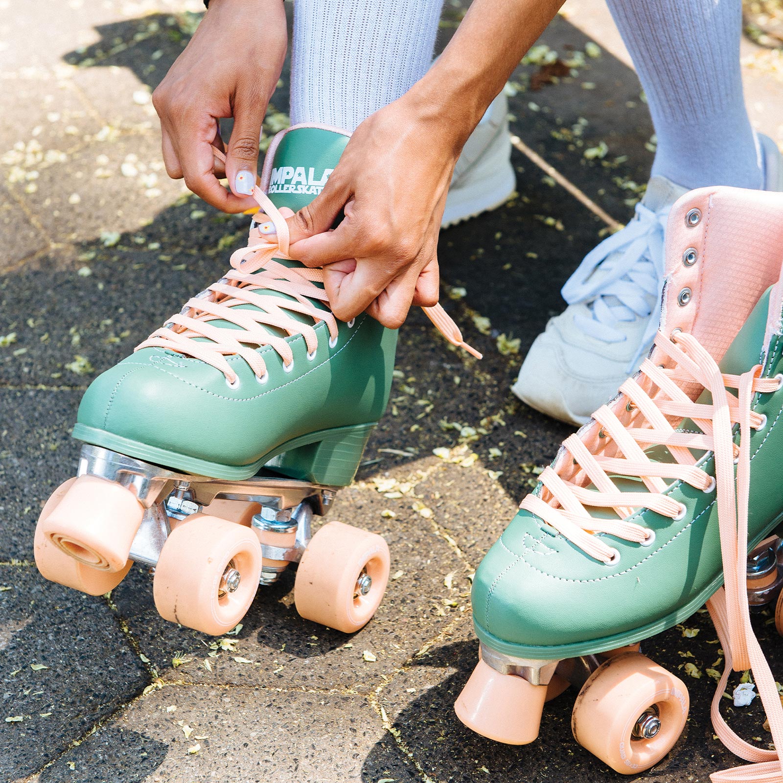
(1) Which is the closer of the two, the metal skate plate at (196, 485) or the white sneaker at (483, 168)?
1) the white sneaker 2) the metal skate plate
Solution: 2
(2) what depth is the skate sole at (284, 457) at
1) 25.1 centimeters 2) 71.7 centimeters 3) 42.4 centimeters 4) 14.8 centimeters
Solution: 2
